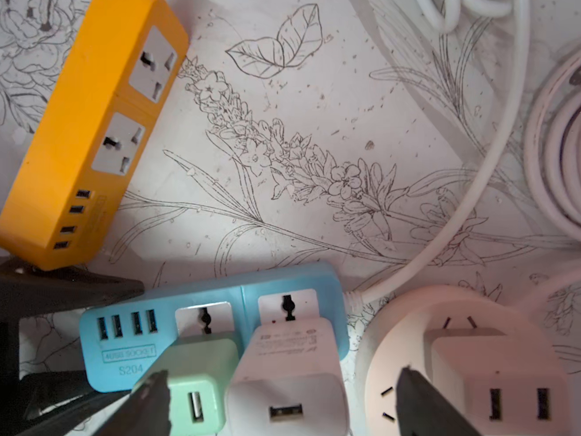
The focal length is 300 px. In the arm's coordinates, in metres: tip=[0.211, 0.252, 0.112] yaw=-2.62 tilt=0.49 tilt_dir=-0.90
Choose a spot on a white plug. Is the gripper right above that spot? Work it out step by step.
White plug: at (286, 397)
Going straight down, the gripper lands at: (290, 351)
Offset right in the picture ≈ -0.001 m
Offset up in the picture ≈ -0.011 m
Picture right, in the arm's axes = (cos(yaw), sin(yaw)) = (cos(-2.62), sin(-2.62)) = (-0.867, -0.498)
Picture up, in the arm's axes = (-sin(yaw), cos(yaw)) = (0.498, -0.867)
Move = offset right × picture right + offset up × picture up = -0.001 × (-0.867, -0.498) + (-0.011) × (0.498, -0.867) = (-0.005, 0.010) m
Target = tip + move = (0.211, 0.252) + (-0.005, 0.010) = (0.206, 0.262) m
Distance to move = √((-0.005)² + 0.010²) = 0.011 m
Lined up (within 0.02 m)? 0.011 < 0.02, so yes
